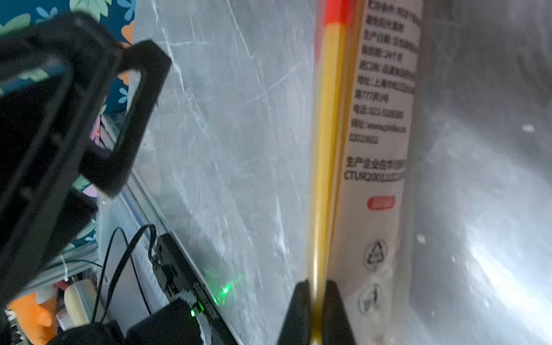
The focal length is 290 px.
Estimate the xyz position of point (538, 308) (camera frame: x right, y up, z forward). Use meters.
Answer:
(0.120, -0.058, 0.124)

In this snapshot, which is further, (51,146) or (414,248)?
(414,248)

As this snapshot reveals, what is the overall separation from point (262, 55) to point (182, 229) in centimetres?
22.6

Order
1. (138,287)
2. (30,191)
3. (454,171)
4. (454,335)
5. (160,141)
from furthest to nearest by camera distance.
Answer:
1. (138,287)
2. (160,141)
3. (454,335)
4. (454,171)
5. (30,191)

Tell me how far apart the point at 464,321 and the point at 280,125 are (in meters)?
0.156

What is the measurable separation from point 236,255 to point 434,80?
0.745ft

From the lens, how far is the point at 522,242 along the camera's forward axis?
122 mm

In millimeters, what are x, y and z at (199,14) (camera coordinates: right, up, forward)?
(-67, 132, 249)

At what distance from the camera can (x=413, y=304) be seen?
170 millimetres

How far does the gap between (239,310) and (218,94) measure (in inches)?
7.79

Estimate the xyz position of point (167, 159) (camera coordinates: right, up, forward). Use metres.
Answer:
(-0.122, 0.017, 0.348)

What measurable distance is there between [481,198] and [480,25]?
2.98 inches

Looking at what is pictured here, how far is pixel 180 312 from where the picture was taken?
1.112 feet

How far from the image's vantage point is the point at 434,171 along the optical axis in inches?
5.56

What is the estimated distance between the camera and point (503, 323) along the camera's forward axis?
0.450ft

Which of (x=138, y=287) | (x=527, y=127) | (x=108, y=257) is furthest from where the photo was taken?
(x=108, y=257)

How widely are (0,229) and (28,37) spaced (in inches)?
1.90

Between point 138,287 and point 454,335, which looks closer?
point 454,335

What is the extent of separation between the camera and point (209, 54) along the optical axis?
0.250 metres

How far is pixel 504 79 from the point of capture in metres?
0.109

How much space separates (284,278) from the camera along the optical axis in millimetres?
247

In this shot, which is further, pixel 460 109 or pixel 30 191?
pixel 460 109

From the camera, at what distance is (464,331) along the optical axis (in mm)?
152
